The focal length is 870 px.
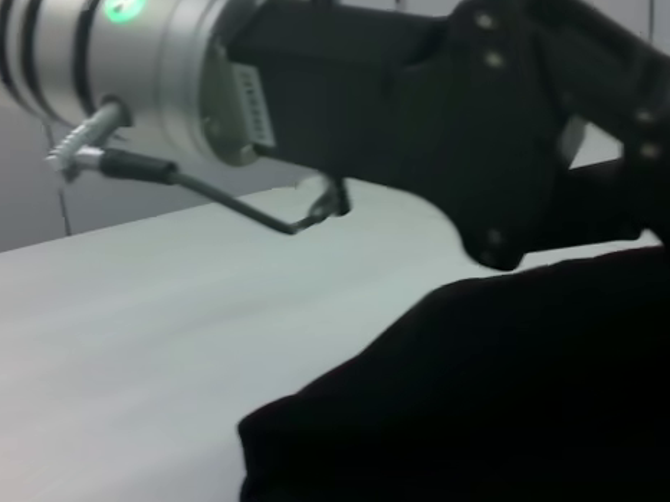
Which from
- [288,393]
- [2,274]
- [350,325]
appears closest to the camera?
[288,393]

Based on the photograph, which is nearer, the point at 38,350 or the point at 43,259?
the point at 38,350

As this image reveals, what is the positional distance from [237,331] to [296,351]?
0.053m

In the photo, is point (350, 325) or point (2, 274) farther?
point (2, 274)

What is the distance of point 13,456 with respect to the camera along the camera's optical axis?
391mm

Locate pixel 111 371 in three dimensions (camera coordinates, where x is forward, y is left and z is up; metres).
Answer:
(0.470, 0.121, -0.066)

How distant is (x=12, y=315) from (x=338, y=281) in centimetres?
22.0

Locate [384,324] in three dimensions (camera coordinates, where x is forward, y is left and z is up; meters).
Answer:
(0.491, -0.028, -0.041)

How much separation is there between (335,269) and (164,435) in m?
0.232

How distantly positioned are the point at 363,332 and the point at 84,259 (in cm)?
30.9

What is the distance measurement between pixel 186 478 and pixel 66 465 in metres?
0.059

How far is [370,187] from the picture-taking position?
84.3cm

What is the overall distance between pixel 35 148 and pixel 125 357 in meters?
0.466

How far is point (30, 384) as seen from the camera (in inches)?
18.36

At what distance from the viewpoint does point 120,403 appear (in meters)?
0.431

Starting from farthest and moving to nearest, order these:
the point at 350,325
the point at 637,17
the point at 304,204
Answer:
1. the point at 637,17
2. the point at 304,204
3. the point at 350,325

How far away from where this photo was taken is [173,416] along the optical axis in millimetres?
410

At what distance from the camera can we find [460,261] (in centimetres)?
59.2

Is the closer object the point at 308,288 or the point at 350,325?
the point at 350,325

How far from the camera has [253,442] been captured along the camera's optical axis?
369 mm

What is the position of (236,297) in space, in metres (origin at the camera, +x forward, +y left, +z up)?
(0.569, 0.065, -0.030)

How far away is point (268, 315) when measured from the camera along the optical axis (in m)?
0.529

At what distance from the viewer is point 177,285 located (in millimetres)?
606
